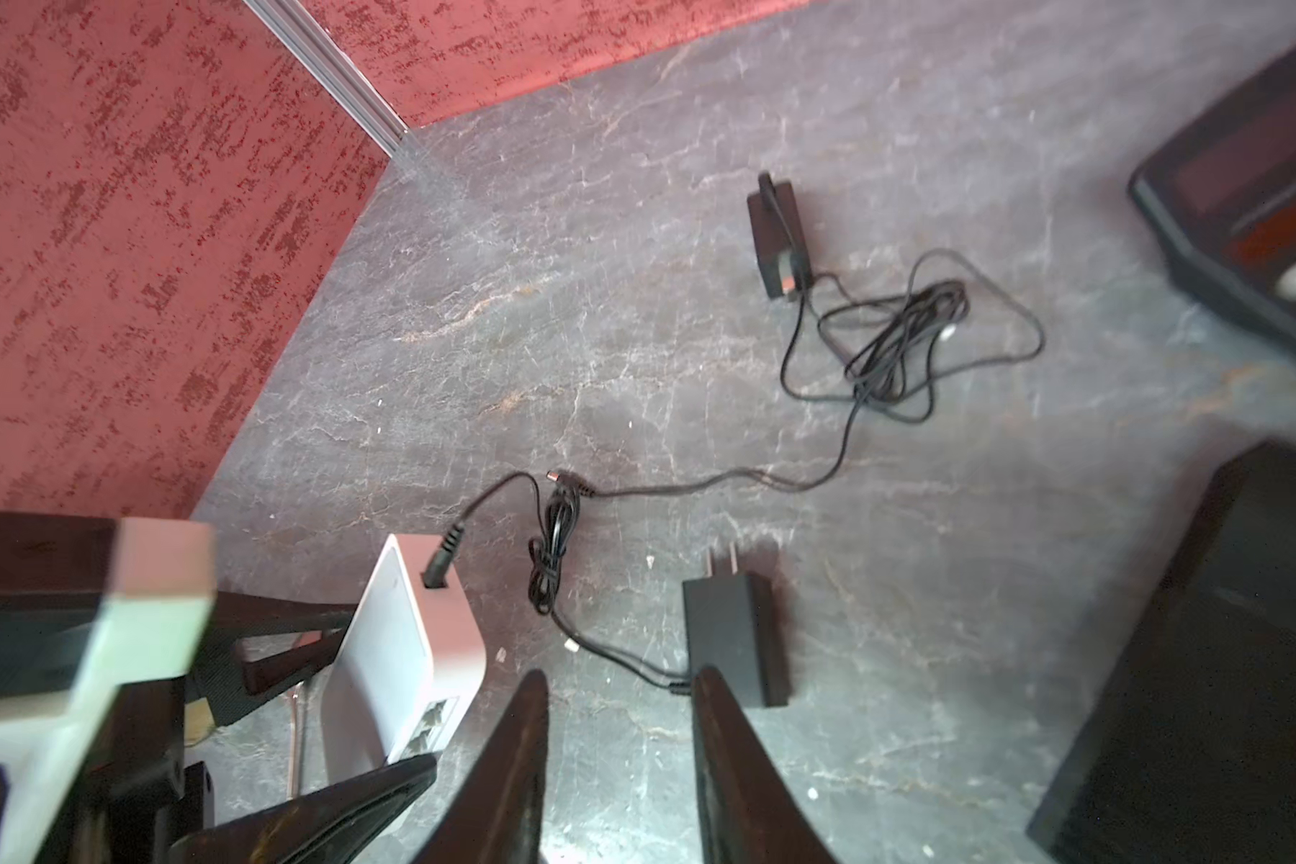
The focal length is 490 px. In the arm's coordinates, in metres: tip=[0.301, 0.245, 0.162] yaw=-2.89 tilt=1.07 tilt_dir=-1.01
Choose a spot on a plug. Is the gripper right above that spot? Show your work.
Plug: pixel (729, 601)
Going straight down, the gripper lands at: (771, 705)
Gap right in the picture ≈ -0.009 m
Gap up in the picture ≈ 0.037 m
Picture right, in the arm's axes = (cos(yaw), sin(yaw)) = (cos(-2.89), sin(-2.89)) = (-0.969, -0.249)
Picture up, in the arm's axes = (-sin(yaw), cos(yaw)) = (0.249, -0.969)
Move = gap right × picture right + gap up × picture up = -0.009 × (-0.969, -0.249) + 0.037 × (0.249, -0.969) = (0.018, -0.034) m
Goal = tip + move = (0.301, 0.245) + (0.018, -0.034) = (0.319, 0.211) m
Distance to move = √(0.018² + (-0.034)²) = 0.038 m
Lined up (within 0.02 m)? 0.038 ≥ 0.02, so no
